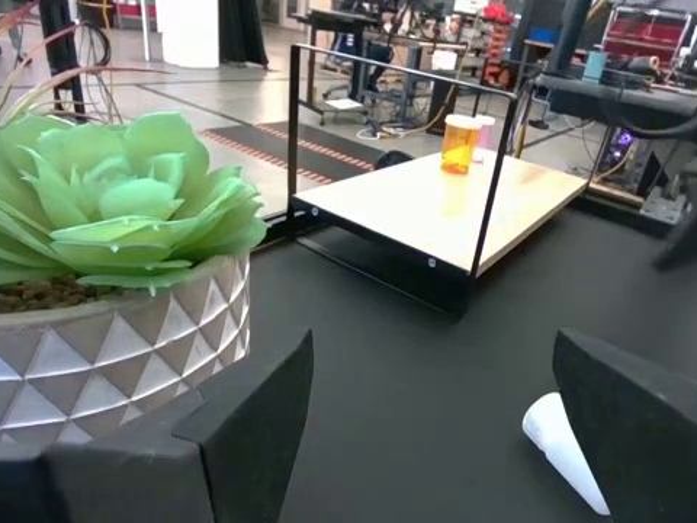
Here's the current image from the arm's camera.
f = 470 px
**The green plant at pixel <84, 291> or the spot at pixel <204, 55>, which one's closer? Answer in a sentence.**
For the spot at pixel <204, 55> versus the green plant at pixel <84, 291>, closer to the camera is the green plant at pixel <84, 291>.

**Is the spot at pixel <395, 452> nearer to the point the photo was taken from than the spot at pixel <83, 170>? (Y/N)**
N

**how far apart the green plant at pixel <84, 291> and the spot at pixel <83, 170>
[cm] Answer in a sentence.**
The straight-line distance between the green plant at pixel <84, 291> and the spot at pixel <83, 170> is 3.9 cm.

